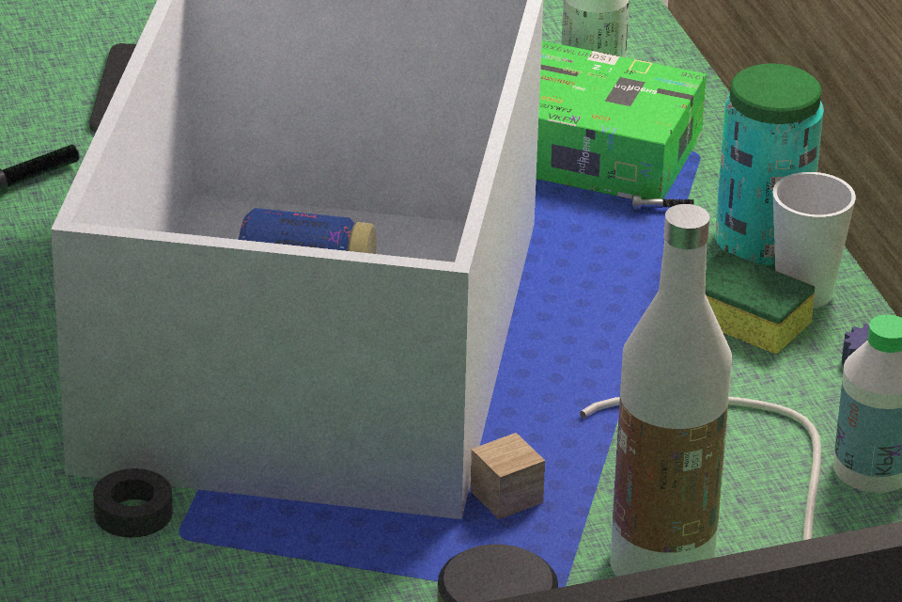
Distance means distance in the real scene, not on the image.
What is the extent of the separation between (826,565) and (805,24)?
1505 mm

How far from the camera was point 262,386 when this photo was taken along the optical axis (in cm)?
238.6

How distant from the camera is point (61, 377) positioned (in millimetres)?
2410

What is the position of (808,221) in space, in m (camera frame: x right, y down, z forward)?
(0.283, -0.063, 2.601)

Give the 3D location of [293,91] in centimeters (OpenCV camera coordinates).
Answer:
(-12.9, -17.2, 270.1)

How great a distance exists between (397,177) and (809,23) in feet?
2.191

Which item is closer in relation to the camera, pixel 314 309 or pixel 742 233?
pixel 314 309

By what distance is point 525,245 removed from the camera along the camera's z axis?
2.697 metres

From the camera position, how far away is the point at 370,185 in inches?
107.94

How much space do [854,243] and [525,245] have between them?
621 mm

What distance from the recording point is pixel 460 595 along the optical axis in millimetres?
2301

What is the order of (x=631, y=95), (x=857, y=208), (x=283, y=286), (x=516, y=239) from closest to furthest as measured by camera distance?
(x=283, y=286) < (x=516, y=239) < (x=631, y=95) < (x=857, y=208)

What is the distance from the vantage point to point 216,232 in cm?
272.7

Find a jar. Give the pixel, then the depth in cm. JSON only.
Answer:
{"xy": [764, 152], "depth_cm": 264.0}

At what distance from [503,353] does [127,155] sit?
0.339 metres

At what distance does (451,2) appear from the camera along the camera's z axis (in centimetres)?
263.0

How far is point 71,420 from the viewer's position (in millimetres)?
2432

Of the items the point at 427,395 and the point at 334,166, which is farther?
the point at 334,166
